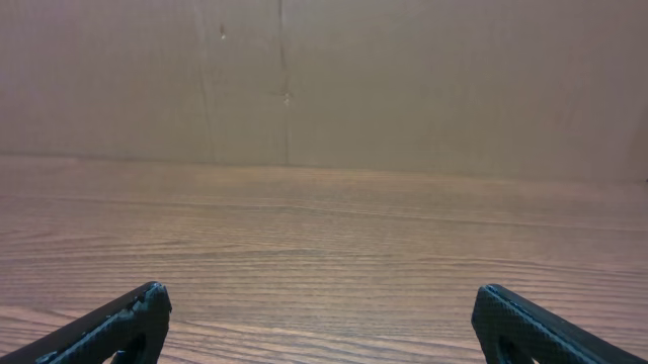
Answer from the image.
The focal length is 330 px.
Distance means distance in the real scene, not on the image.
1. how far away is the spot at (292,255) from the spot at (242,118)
0.31 metres
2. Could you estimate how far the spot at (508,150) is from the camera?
0.58 metres
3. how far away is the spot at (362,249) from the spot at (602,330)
0.24 metres
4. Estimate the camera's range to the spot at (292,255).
0.40 metres
